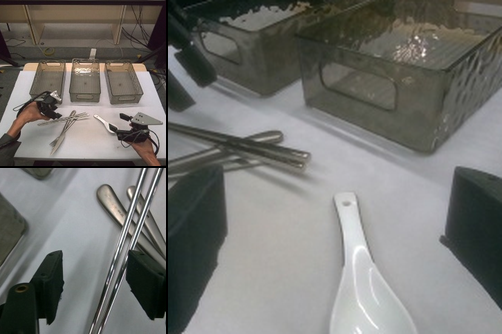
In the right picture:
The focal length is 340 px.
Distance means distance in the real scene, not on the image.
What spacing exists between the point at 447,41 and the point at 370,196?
0.999ft

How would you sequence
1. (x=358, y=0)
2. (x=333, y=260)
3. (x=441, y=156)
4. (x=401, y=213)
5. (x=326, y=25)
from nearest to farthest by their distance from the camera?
(x=333, y=260)
(x=401, y=213)
(x=441, y=156)
(x=326, y=25)
(x=358, y=0)

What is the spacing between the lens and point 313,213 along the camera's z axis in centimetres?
24.8

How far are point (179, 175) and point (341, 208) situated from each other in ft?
0.487

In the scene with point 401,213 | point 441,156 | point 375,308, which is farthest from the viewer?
point 441,156

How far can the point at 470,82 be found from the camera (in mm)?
284

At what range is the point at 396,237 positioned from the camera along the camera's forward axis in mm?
229

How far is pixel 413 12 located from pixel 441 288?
0.377m

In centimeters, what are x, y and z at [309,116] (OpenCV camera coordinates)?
(-2.8, -5.2, 34.4)

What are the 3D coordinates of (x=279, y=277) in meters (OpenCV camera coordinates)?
(-0.035, 0.070, 0.210)

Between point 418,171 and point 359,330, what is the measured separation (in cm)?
13.5

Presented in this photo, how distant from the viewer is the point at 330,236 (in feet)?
0.759

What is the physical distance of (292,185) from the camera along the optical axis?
0.271 metres

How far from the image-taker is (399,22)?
438 mm

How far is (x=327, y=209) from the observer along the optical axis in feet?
0.819

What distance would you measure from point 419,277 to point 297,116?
204mm

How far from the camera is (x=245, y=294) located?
201 mm

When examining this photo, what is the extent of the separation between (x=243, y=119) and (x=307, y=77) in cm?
8.0

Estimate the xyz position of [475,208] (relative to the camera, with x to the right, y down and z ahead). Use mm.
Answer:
(37, 11, 92)

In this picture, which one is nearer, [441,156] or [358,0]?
[441,156]

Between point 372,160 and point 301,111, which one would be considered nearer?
point 372,160

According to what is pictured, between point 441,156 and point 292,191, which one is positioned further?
point 441,156

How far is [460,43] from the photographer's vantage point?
17.69 inches
